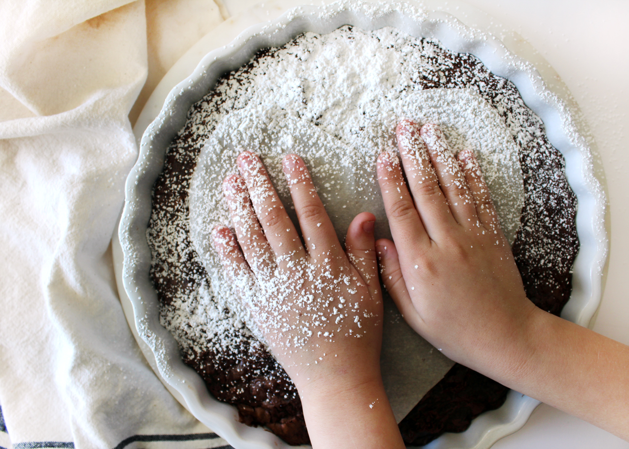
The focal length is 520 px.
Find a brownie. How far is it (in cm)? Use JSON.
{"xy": [254, 362], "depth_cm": 27.1}
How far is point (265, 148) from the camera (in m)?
0.26
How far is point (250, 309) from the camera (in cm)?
26.1
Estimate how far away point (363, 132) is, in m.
0.26
